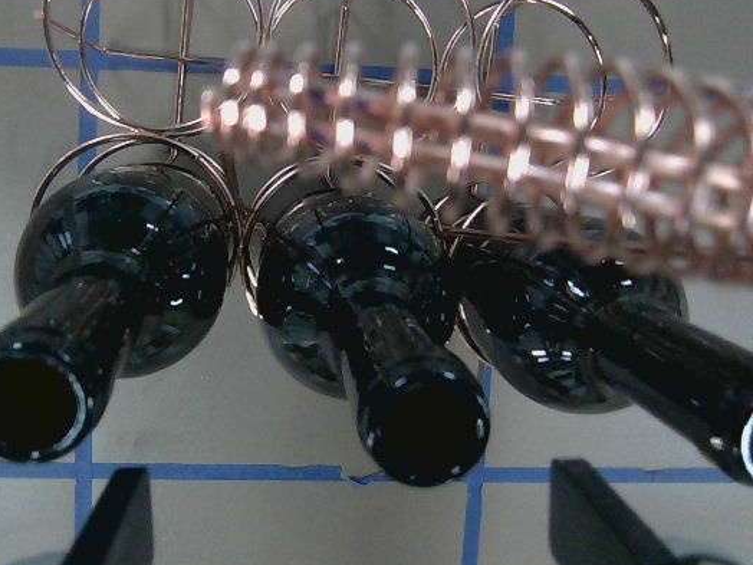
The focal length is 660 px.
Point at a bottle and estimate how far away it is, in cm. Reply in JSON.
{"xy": [122, 260], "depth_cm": 19.0}
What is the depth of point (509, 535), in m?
0.417
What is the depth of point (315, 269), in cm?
22.0
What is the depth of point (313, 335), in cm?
22.2
